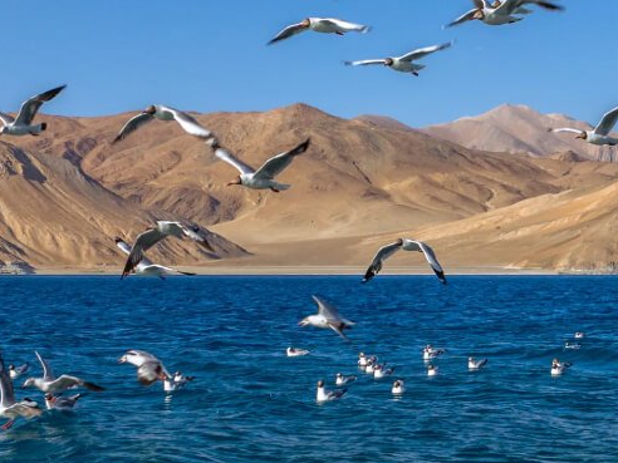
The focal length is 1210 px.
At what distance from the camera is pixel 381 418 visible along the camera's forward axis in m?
31.4

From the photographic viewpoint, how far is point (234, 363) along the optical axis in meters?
44.3

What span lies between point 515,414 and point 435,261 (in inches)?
590

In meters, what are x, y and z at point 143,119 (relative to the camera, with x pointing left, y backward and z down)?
(2.38, -17.35, -1.61)

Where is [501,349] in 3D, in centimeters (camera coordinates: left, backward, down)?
(-808, -5154, 496)

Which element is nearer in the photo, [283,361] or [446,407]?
[446,407]

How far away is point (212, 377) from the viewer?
131 ft

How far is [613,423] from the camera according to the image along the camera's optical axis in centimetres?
3025

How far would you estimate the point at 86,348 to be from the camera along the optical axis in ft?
167

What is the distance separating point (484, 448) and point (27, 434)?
35.1ft

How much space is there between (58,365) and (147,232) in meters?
27.3

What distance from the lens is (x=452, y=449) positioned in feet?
87.3

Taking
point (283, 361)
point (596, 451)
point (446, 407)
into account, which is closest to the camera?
point (596, 451)

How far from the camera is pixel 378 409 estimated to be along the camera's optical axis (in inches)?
1295

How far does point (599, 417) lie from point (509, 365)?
42.9ft

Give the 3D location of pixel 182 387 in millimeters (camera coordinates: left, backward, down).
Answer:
(3796, -36293, 4687)

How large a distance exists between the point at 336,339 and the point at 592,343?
482 inches

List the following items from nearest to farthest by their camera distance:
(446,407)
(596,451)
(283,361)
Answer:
(596,451)
(446,407)
(283,361)

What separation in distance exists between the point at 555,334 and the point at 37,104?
4524 centimetres

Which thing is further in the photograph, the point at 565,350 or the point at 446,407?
the point at 565,350

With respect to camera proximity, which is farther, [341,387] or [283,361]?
[283,361]

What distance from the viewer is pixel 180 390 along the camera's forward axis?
35.9 m

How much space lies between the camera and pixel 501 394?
35.8m
